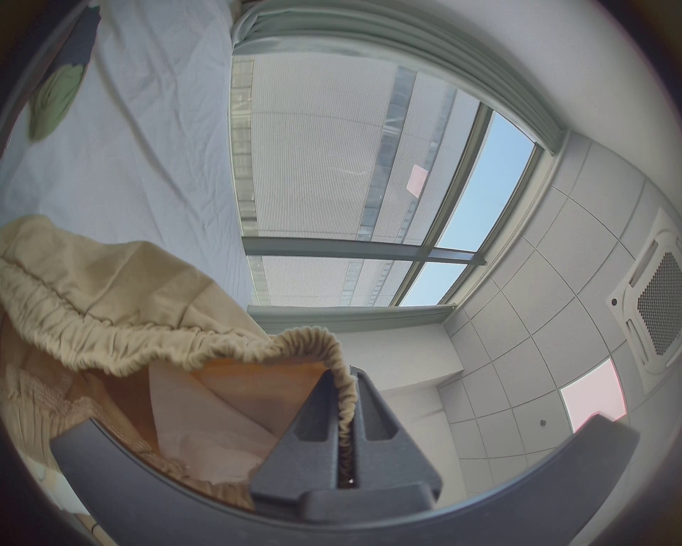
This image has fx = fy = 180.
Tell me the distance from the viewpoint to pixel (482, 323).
About 1910 mm

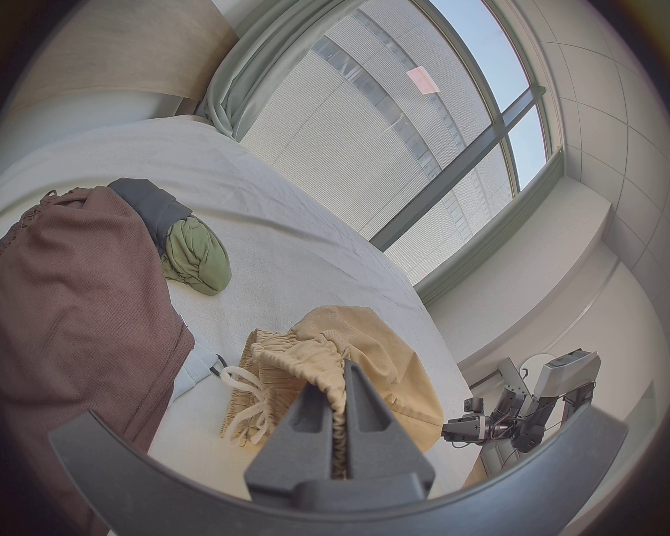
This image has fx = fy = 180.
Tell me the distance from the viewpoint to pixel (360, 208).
About 1396 mm

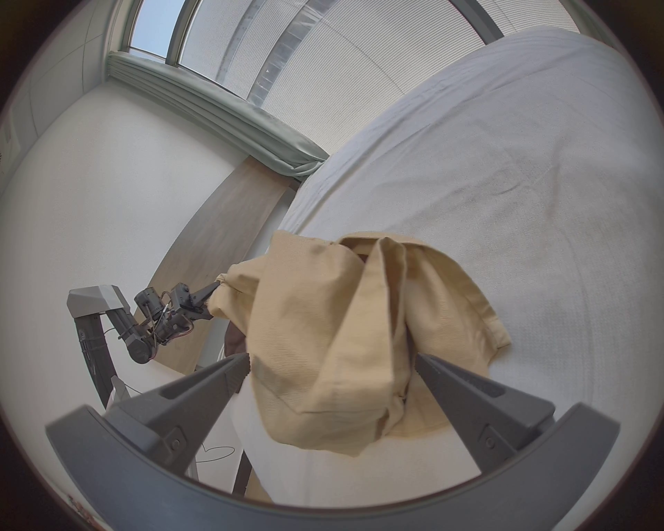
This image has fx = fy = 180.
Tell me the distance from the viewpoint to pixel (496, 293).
About 113 mm

